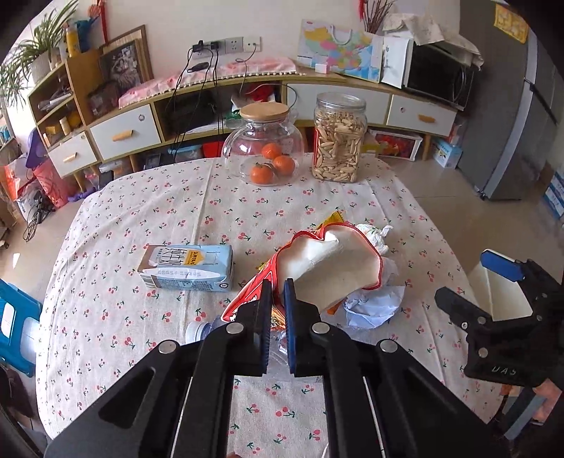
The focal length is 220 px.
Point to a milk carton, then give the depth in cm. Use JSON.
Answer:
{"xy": [187, 268], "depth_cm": 23.2}

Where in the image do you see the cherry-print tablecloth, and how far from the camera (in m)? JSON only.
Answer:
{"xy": [141, 211], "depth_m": 0.339}

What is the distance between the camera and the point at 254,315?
9.1 centimetres

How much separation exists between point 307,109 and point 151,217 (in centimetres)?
75.3

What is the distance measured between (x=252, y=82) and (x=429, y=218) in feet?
2.57

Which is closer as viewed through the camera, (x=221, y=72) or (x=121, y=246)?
(x=121, y=246)

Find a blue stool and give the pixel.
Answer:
(14, 335)

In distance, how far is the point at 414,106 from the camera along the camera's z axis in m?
0.76

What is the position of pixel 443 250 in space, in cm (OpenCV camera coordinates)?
(27.9, 2.9, 28.7)

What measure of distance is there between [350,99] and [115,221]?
478 millimetres

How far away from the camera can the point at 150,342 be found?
0.670 ft

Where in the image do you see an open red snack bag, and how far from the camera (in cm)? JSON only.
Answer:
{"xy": [338, 261], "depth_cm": 14.4}

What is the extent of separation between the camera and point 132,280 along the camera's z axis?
0.26 m

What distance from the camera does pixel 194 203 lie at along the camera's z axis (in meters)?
0.35

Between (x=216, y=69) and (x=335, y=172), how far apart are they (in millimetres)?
705

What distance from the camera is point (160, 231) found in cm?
31.3

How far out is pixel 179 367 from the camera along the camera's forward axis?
62 mm

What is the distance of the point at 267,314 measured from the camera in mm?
92

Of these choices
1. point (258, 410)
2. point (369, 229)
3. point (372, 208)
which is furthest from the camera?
point (372, 208)

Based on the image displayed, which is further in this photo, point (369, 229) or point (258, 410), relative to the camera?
point (369, 229)

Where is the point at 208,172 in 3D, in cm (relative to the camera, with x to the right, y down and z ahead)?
(-13.7, -12.0, 40.4)
